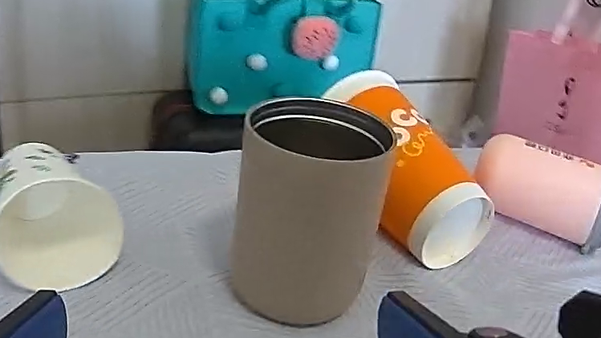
> Sliding the tan tumbler near 313,249 away from the pink tumbler near 545,188? Push it left or right, as the camera sees it?
left
> If the image is split into two equal columns numbered 0 and 1 from the left, which holds the pink tumbler near 545,188, column 0 or column 1?
column 1
